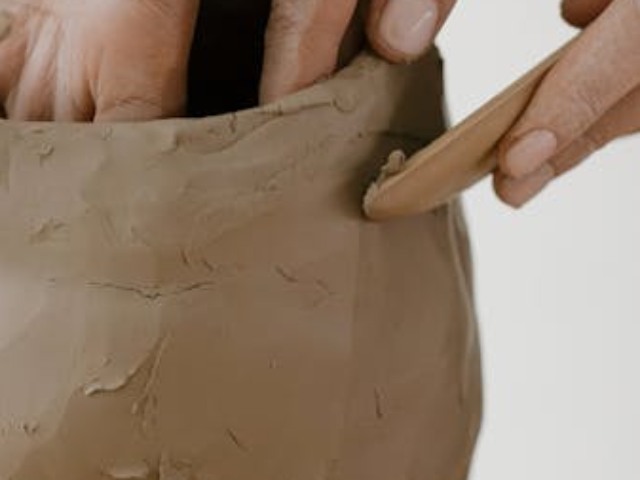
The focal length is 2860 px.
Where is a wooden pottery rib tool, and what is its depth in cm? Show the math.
Position in the image: (452, 154)
Edges: (371, 219), (576, 40)
Size in the image = √((576 - 371)² + (219 - 40)²) = 272 px
True size ≈ 6.8 cm
Depth = focal length × true size / size in the image = 2860 × 6.8 / 272 = 71.5 cm
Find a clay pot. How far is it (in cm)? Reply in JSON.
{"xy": [143, 429], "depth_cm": 70.0}
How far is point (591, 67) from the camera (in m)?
0.725
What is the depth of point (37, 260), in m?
0.707
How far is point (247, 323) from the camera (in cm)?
70.6
